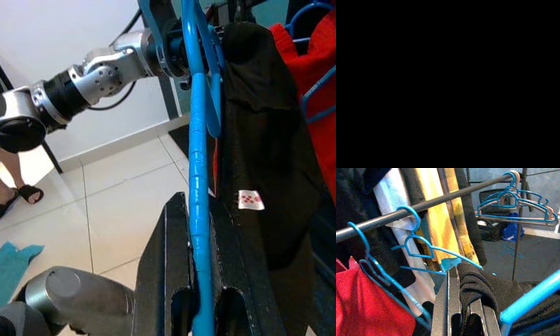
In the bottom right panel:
Seen from the camera, the black cloth there at 475,287 lies at a depth of 7.7 centimetres.
Seen from the camera, the spot at pixel 527,324 lies at a depth of 9.3 centimetres.
Seen from the camera, the spot at pixel 456,174 lies at a depth of 40.9 centimetres.
Seen from the camera, the spot at pixel 517,311 lies at a depth of 6.1 centimetres.
Seen from the camera, the spot at pixel 444,188 lies at a depth of 37.6 centimetres.
Seen from the camera, the spot at pixel 452,233 lies at a depth of 41.8 centimetres.
Of the spot at pixel 499,328 and the spot at pixel 373,296, nearest the camera position is the spot at pixel 499,328.
The vector from the spot at pixel 499,328 to the black cloth there at 475,287 has a length of 2.2 centimetres.
